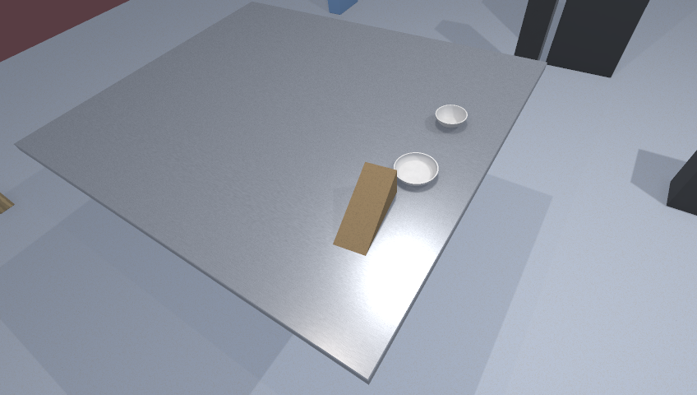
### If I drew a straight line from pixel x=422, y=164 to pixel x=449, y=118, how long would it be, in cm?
21.9

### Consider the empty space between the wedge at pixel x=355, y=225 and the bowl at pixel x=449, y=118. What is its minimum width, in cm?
27.1

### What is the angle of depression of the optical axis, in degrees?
49

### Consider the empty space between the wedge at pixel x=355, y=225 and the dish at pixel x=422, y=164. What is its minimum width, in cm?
2.3

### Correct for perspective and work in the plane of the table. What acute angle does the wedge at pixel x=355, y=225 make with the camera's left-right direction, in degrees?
65

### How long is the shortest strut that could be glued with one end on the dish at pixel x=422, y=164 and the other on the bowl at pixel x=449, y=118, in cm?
13.3

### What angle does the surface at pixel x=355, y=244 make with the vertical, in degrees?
68

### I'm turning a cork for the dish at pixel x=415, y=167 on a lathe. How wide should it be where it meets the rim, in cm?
11.0

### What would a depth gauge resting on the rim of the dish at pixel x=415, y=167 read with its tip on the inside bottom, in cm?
1.8

